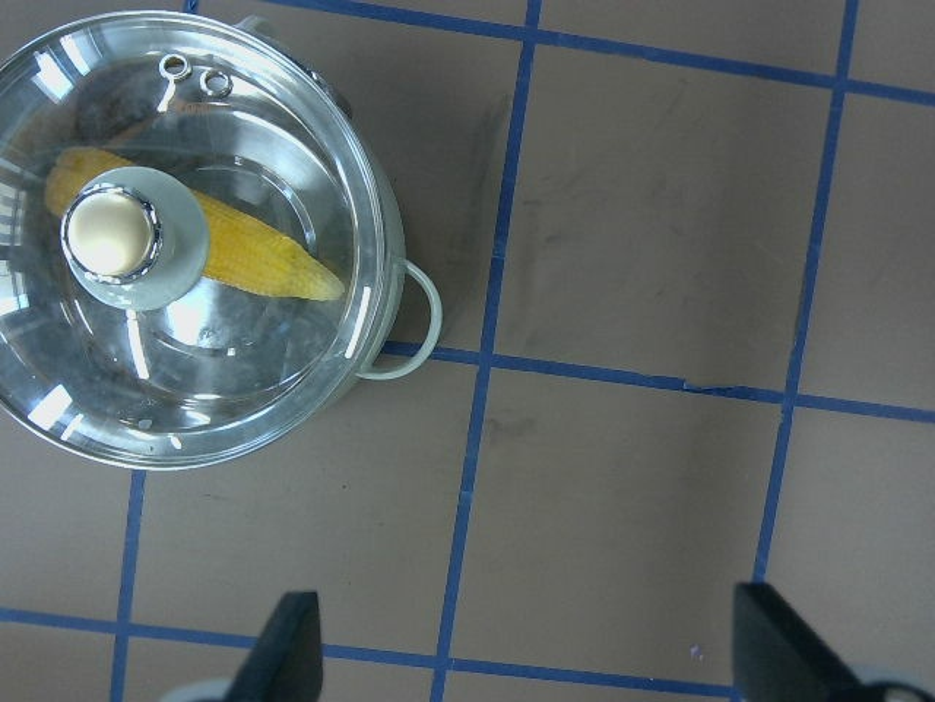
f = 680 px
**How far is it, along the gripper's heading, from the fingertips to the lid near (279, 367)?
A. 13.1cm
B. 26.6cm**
B

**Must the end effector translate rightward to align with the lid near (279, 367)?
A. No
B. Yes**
A

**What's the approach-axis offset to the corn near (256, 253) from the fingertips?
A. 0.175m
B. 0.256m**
B

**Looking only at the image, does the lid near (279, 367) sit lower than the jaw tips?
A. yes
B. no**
B

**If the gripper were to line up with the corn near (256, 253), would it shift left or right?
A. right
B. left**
B

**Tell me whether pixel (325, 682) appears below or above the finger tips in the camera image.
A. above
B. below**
B

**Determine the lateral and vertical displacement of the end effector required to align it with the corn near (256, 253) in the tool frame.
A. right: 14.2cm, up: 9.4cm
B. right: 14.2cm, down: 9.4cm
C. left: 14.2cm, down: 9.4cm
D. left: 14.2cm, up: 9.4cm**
D

